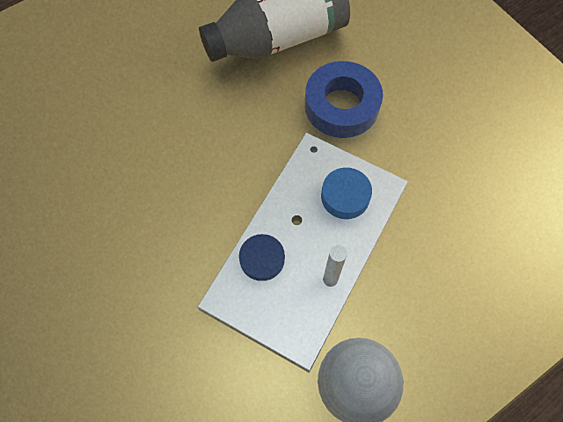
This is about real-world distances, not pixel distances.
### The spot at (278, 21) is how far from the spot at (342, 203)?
Approximately 16.2 cm.

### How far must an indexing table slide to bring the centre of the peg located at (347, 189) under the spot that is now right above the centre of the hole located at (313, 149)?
Approximately 4.8 cm.

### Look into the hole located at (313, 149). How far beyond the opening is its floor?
Approximately 0.9 cm.

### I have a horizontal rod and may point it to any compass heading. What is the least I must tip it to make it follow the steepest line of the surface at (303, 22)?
Approximately 61 degrees.

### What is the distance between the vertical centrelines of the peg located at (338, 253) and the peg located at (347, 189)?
Approximately 6.7 cm.

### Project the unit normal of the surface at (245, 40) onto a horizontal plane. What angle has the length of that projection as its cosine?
Approximately 27 degrees.

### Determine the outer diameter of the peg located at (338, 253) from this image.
Approximately 1.1 cm.

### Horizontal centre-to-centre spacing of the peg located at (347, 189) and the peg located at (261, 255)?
Approximately 8.1 cm.

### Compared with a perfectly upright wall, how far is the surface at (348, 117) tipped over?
Approximately 90 degrees.

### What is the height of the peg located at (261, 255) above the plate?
Approximately 0.8 cm.

